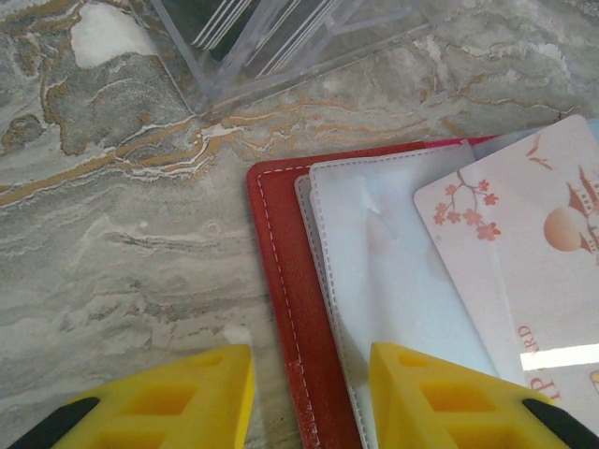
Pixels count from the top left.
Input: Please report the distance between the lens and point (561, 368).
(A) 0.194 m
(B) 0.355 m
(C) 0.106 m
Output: (C)
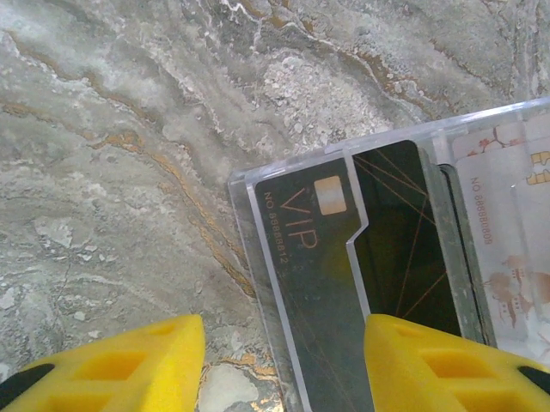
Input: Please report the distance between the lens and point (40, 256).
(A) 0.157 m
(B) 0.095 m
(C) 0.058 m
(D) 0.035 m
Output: (B)
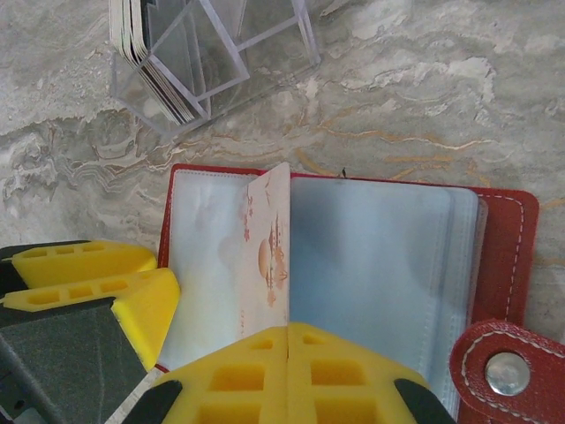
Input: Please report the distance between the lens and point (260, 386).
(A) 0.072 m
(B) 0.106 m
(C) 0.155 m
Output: (A)
